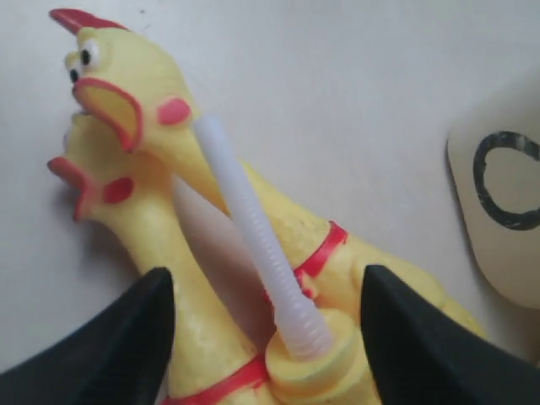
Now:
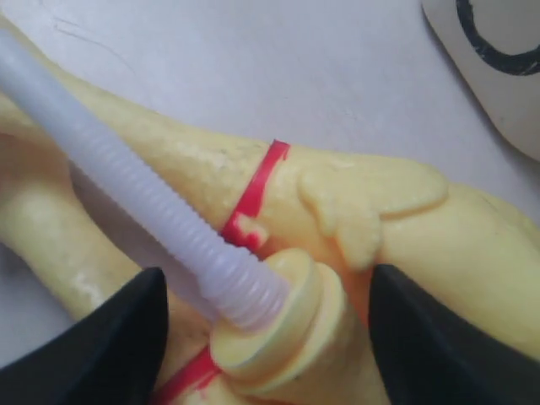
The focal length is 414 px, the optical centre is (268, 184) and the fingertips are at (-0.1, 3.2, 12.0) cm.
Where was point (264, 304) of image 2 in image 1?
[316, 344]
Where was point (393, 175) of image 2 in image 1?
[414, 279]
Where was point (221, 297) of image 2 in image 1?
[289, 330]
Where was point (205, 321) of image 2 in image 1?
[248, 337]
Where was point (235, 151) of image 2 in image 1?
[310, 225]
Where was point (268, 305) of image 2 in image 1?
[318, 345]
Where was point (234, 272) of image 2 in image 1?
[304, 317]
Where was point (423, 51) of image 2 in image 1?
[438, 180]
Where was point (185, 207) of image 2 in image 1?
[284, 262]
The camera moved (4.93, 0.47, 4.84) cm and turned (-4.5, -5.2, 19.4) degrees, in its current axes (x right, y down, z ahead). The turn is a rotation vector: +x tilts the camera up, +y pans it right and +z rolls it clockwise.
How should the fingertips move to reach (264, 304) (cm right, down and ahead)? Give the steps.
In image 1: (316, 344)
Lens distortion: small
Corrected for the turn = (316, 344) rotated by (4.5, 5.2, -19.4) degrees = (397, 280)
Parallax in x = 397 - 264 = 133 px
Pixels from centre = 397 - 268 = 129 px
Depth = (focal length * move right - pixels from centre * move ahead) / parallax = (414 * 4.93 - 129 * 4.84) / 133 = (2041.02 - 624.36) / 133 = 1416.66 / 133 = 10.7 cm
Right of the camera = (x - centre x) * depth / focal length = (264 - 268) * 10.7 / 414 = -0.1 cm
Down from the camera = (y - centre y) * depth / focal length = (304 - 184) * 10.7 / 414 = 3.1 cm
Offset = (right, down, depth) - fingertips = (-0.1, 3.1, 10.7) - (-0.1, 3.2, 12.0) = (0.0, -0.1, -1.3) cm
Would closing now pinch that exact spot? yes
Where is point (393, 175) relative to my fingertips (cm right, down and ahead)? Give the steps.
In image 1: (414, 279)
Lens distortion: small
Corrected for the turn = (414, 279) rotated by (4.5, 5.2, -19.4) degrees = (474, 187)
Parallax in x = 474 - 393 = 81 px
Pixels from centre = 474 - 268 = 206 px
Depth = (focal length * move right - pixels from centre * move ahead) / parallax = (414 * 4.93 - 206 * 4.84) / 81 = (2041.02 - 997.04) / 81 = 1043.98 / 81 = 12.9 cm
Right of the camera = (x - centre x) * depth / focal length = (393 - 268) * 12.9 / 414 = 3.9 cm
Down from the camera = (y - centre y) * depth / focal length = (175 - 184) * 12.9 / 414 = -0.3 cm
Offset = (right, down, depth) - fingertips = (3.9, -0.3, 12.9) - (-0.1, 3.2, 12.0) = (4.0, -3.5, 0.9) cm
Would closing now pinch that exact spot? no
